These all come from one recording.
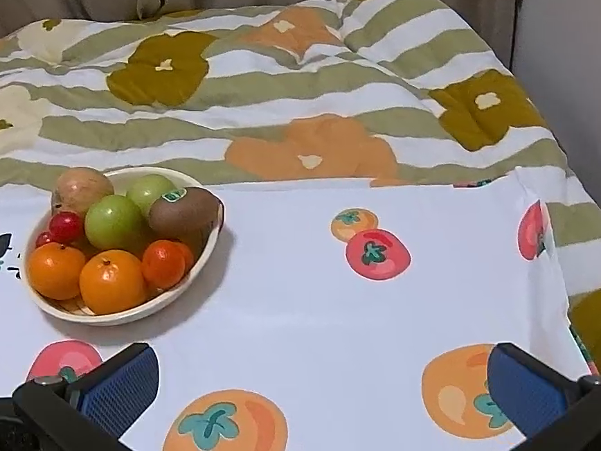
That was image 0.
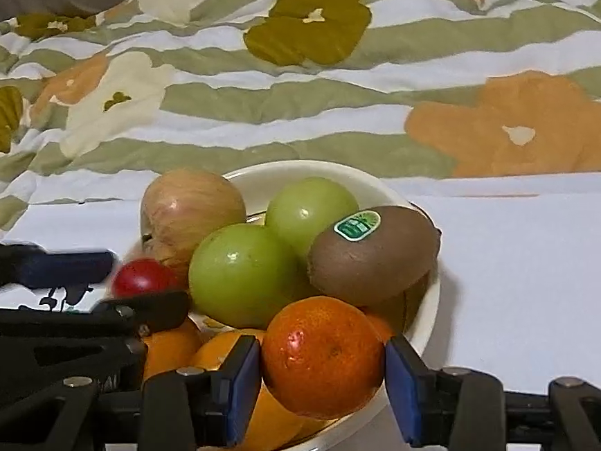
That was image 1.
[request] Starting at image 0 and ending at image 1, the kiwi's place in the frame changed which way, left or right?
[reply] right
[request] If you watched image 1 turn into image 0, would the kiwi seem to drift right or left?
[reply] left
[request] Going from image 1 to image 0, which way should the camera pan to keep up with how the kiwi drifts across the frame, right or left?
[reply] left
